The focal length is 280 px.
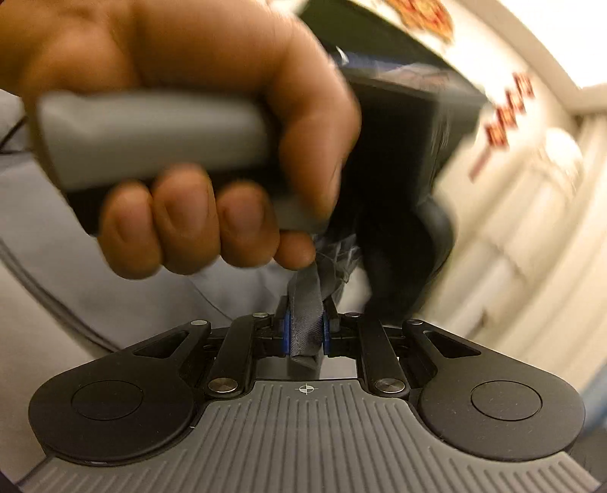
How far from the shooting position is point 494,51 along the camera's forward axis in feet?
4.505

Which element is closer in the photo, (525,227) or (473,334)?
(525,227)

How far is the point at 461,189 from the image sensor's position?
5.690ft

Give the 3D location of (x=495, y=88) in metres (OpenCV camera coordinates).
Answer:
(1.339, -1.125, 1.470)

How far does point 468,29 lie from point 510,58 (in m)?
0.396

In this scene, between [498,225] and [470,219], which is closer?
[498,225]

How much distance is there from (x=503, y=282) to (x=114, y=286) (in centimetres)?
187.9

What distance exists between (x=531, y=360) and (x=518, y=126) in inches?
63.26

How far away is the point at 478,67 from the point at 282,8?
4.725 feet

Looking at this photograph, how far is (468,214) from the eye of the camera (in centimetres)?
178.1

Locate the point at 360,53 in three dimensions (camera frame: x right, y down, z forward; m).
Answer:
(0.321, -1.190, 1.441)

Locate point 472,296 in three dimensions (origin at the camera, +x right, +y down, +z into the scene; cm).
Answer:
(100.0, 31.6, 150.3)

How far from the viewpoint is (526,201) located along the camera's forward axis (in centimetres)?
133.3

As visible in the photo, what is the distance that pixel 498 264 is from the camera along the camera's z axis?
1423mm

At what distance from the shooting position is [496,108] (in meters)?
1.516

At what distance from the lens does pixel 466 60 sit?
1.439 metres

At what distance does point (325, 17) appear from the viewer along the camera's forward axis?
138.4 centimetres

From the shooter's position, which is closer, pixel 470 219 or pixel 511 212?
pixel 511 212

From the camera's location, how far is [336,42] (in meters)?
1.434

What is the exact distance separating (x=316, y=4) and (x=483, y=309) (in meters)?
2.274

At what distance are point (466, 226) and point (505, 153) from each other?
25.19 inches
